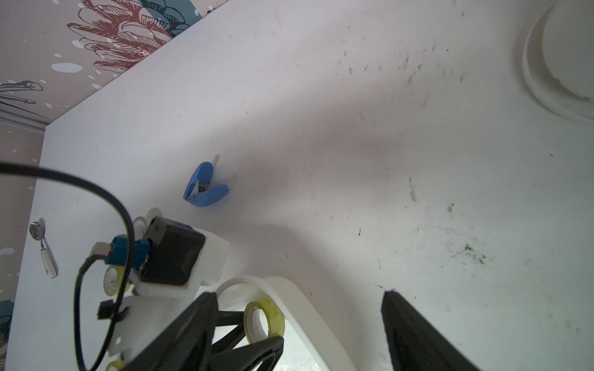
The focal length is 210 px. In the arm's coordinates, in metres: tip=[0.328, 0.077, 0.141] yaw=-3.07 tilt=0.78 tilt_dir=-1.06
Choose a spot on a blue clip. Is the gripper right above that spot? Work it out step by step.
Blue clip: pixel (205, 197)
Going straight down, the gripper lands at: (348, 266)
Error right in the picture ≈ -0.180 m
Error up in the picture ≈ 0.073 m
Picture right, in the arm's axes = (cos(yaw), sin(yaw)) = (cos(-3.07), sin(-3.07)) = (-0.997, -0.072)
Picture up, in the arm's axes = (-sin(yaw), cos(yaw)) = (0.072, -0.997)
Move = error right × picture right + error up × picture up = -0.180 × (-0.997, -0.072) + 0.073 × (0.072, -0.997) = (0.185, -0.060) m
New position = tip + move = (0.328, 0.077) + (0.185, -0.060) = (0.513, 0.017) m
Length of the move = √(0.185² + (-0.060)²) = 0.194 m
Lined up (within 0.02 m)? 0.194 ≥ 0.02, so no
